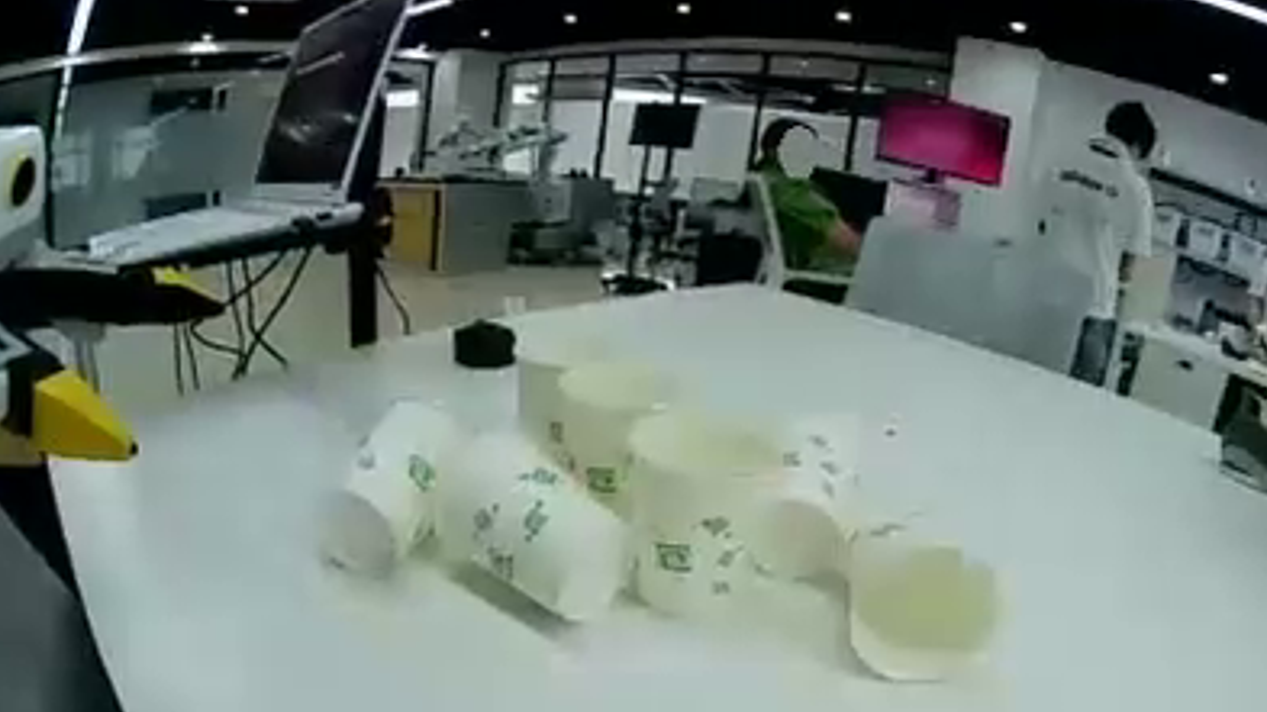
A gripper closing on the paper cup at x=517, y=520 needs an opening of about 6 cm.
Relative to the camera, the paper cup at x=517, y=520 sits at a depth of 30 cm.
